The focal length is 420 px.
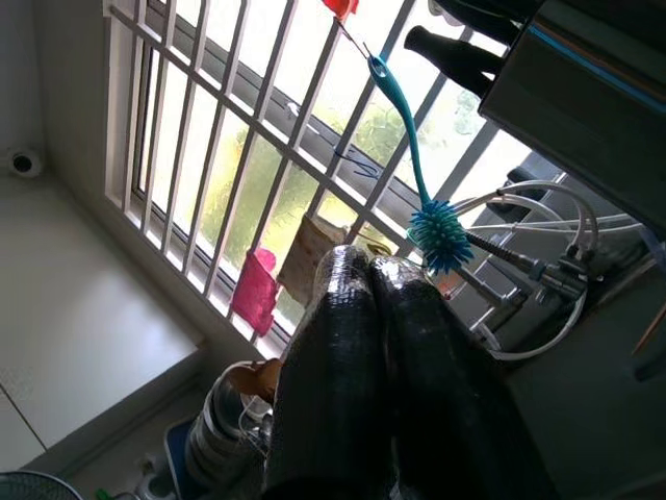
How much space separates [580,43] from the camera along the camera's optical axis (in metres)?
0.28

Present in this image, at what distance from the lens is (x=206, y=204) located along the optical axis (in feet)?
3.83

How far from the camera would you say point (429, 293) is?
72mm

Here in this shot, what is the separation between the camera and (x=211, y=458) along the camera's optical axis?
1111 mm

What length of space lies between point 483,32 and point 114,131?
3.876 feet

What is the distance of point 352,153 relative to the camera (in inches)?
31.76

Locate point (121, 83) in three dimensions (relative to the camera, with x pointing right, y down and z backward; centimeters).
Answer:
(-59.6, -45.4, -115.2)

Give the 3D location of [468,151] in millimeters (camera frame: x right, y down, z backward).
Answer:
(218, -147, -649)

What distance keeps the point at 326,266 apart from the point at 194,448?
4.192 feet

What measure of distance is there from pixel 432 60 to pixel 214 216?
0.90 m

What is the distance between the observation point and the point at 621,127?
0.29m

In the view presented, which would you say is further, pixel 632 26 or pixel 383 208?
pixel 383 208

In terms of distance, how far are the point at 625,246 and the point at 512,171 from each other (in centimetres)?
18.7

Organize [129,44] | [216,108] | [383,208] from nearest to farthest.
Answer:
[383,208]
[216,108]
[129,44]

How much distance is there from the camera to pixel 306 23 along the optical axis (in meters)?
0.79

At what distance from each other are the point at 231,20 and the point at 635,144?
2.781ft

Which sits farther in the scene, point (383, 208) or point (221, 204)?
point (221, 204)

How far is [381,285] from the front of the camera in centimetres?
7.8

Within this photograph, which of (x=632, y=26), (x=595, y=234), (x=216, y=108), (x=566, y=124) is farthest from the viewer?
(x=216, y=108)

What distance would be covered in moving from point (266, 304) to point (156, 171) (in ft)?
1.80

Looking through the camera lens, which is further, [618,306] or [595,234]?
[618,306]

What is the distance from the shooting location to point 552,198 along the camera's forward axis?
0.59 meters

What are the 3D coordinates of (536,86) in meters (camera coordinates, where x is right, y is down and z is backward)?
(0.159, -0.122, -0.315)
